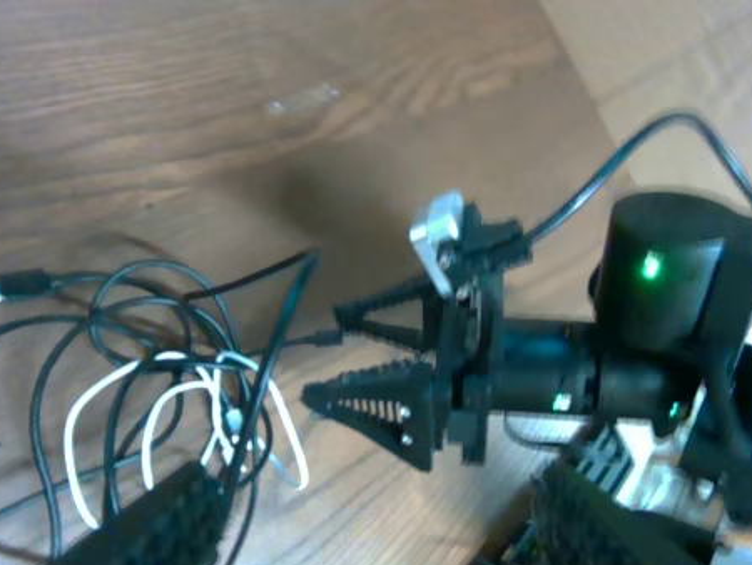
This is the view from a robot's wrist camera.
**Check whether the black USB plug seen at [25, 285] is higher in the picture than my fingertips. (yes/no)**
yes

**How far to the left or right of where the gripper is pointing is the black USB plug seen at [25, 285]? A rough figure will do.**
21 centimetres to the left

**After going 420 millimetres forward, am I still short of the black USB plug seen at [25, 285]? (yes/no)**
no

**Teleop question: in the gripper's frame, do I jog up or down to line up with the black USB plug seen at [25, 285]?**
down

